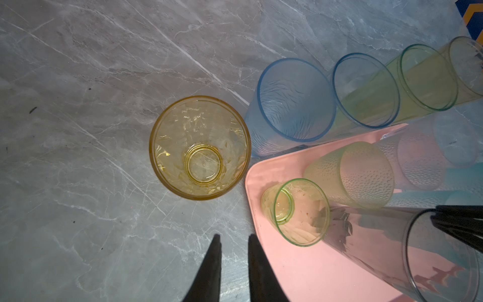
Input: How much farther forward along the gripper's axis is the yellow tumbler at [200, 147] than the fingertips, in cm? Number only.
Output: 18
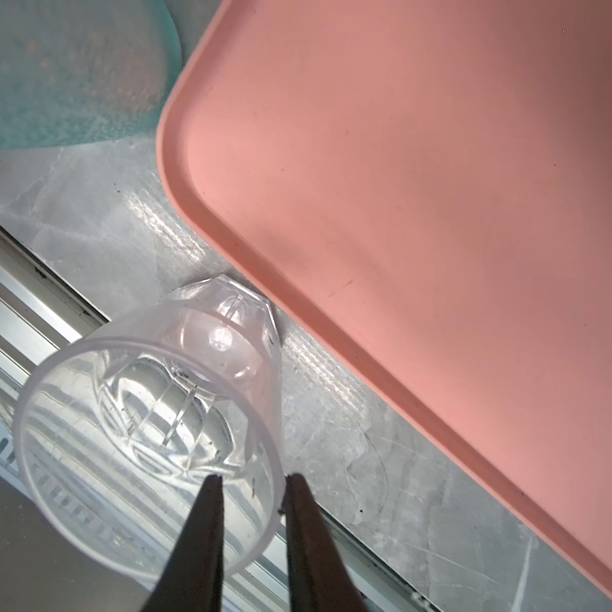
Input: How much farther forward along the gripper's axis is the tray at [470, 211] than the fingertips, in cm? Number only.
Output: 8
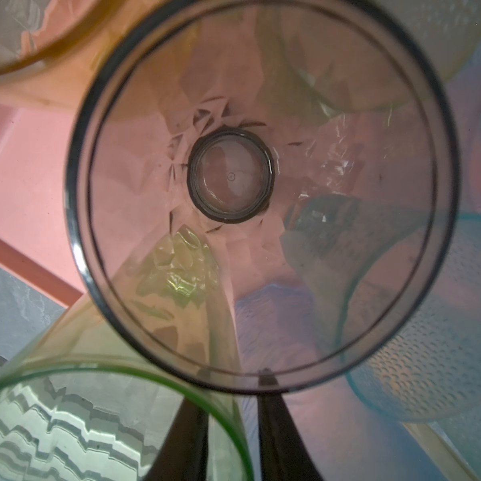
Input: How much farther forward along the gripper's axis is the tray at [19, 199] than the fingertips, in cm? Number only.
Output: 11
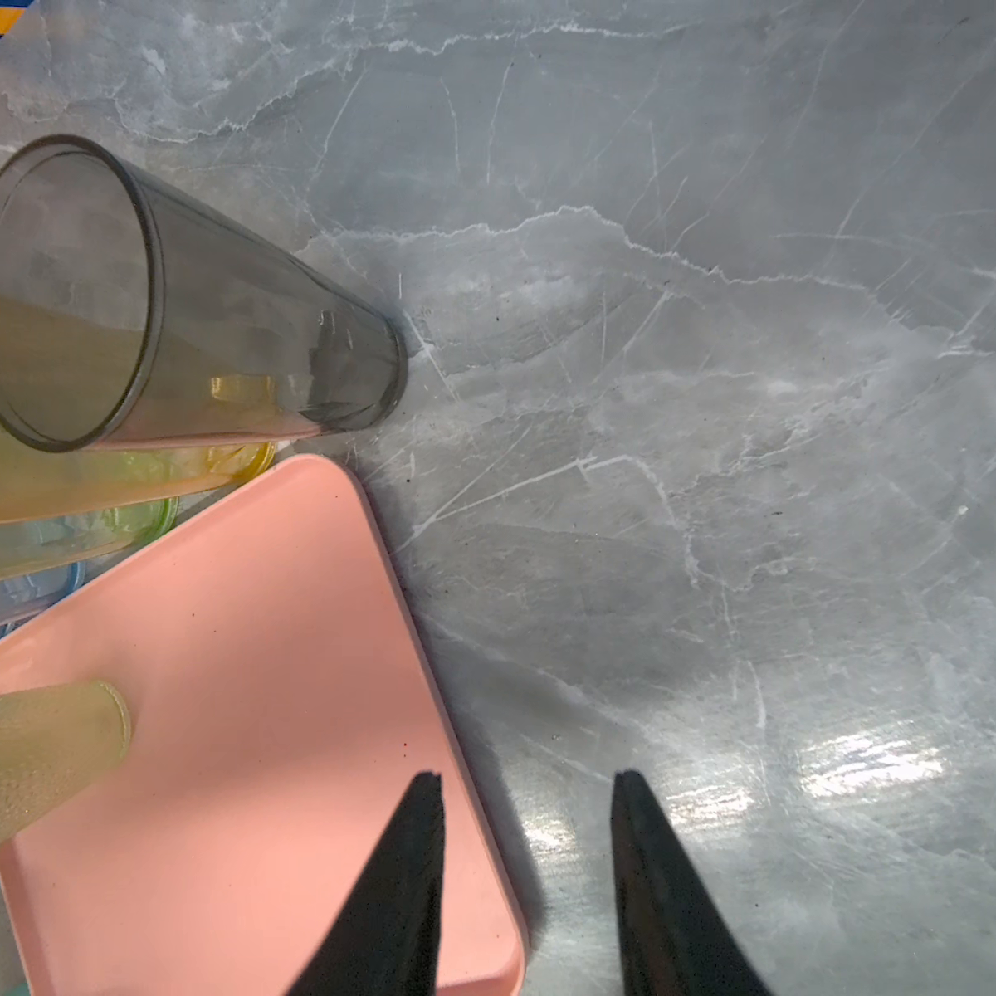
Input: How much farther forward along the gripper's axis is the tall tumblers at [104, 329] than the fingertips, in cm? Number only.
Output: 14
